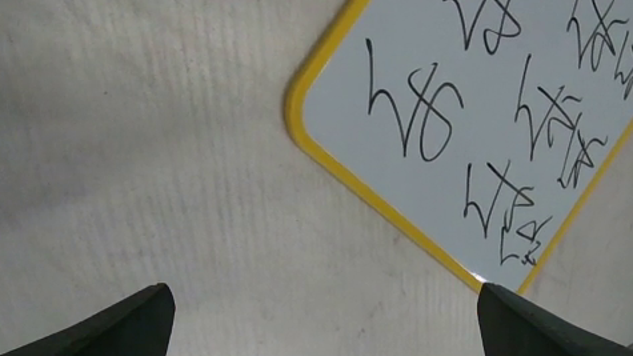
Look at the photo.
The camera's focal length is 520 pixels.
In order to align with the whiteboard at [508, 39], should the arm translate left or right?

The answer is right.

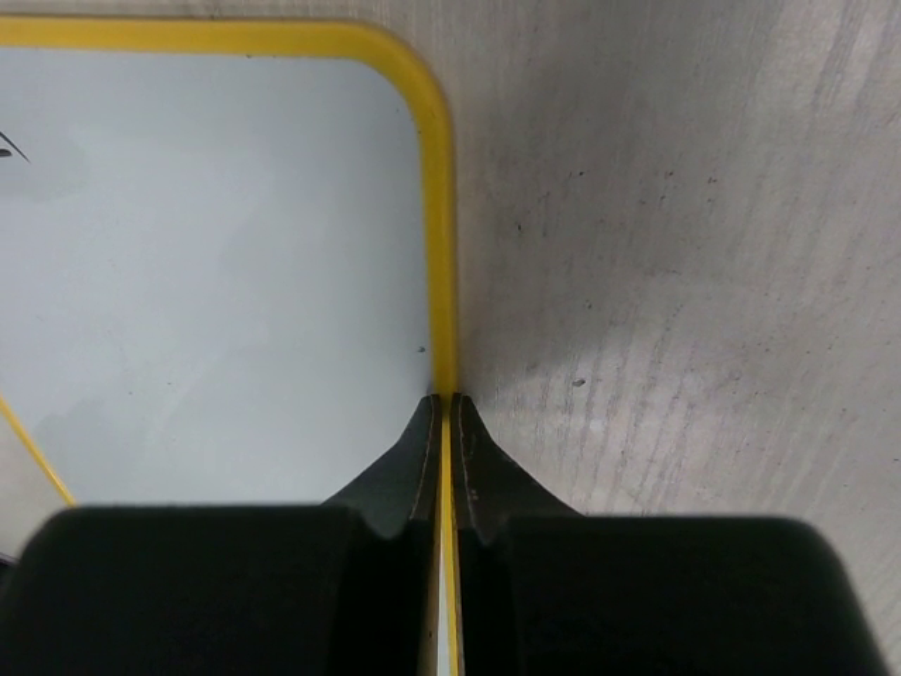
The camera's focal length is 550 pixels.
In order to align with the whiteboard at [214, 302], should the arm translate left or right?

The answer is left.

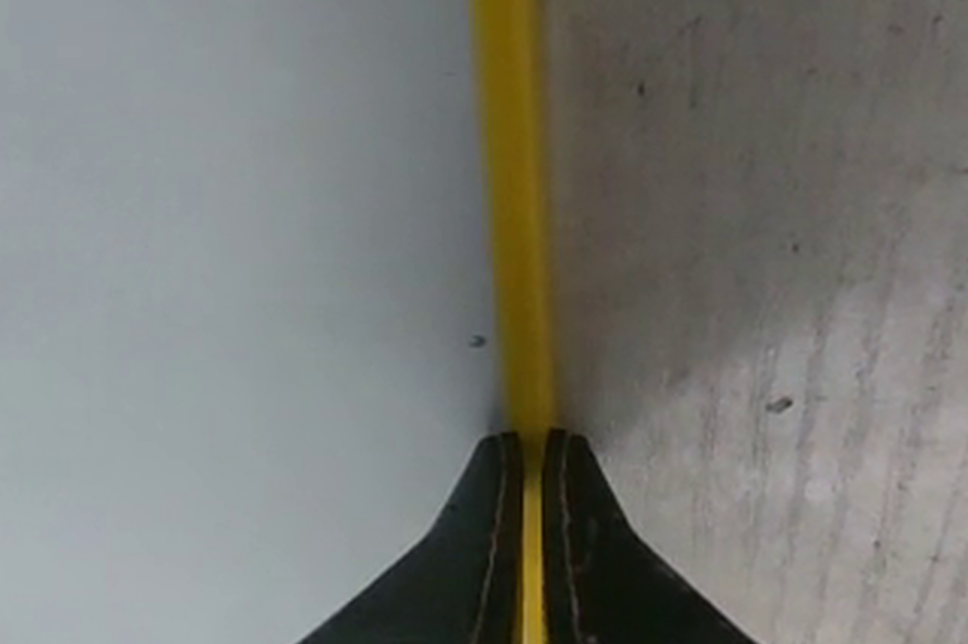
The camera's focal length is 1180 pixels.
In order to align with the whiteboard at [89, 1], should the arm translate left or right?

The answer is left.

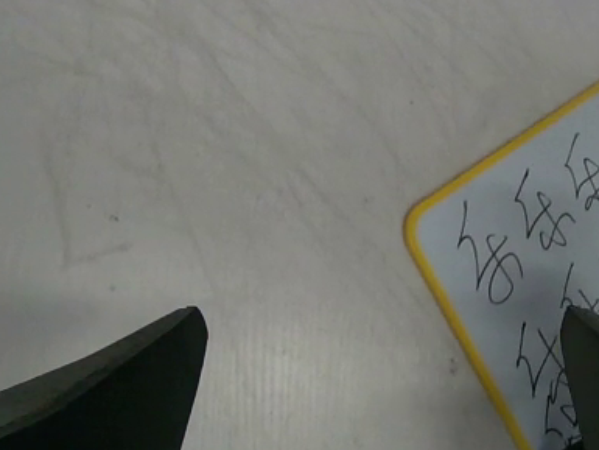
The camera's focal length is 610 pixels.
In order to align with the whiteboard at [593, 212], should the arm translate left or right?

The answer is right.

